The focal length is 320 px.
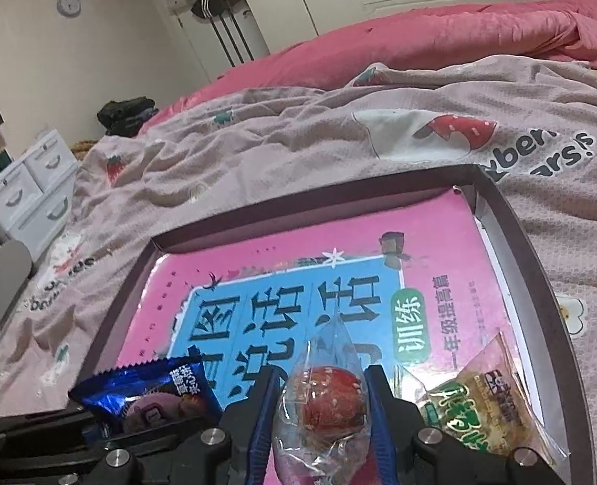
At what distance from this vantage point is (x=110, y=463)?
0.057 m

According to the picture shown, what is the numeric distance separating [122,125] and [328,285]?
2099 millimetres

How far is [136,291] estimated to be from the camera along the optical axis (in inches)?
10.57

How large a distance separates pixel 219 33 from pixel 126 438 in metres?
3.423

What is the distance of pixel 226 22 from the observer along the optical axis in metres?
2.560

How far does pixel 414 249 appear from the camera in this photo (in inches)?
7.97

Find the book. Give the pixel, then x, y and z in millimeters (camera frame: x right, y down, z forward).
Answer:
(326, 250), at (20, 6, 233)

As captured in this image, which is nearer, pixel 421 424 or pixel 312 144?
pixel 421 424

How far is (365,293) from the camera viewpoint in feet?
0.625

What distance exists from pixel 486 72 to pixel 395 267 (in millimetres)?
368

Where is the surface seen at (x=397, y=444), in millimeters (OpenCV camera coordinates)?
(25, 52, 68)

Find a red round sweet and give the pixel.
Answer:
[329,400]

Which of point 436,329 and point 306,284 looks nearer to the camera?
point 436,329

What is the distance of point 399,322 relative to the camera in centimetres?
16.6

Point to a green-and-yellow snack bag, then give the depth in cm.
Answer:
(476,405), 9.2 cm

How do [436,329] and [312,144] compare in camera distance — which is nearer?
[436,329]

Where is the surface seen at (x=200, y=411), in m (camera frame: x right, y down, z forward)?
(-0.043, 0.069, 0.117)

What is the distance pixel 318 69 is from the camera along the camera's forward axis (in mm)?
555

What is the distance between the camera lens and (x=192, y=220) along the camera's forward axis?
0.352m

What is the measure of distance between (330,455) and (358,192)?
0.637ft
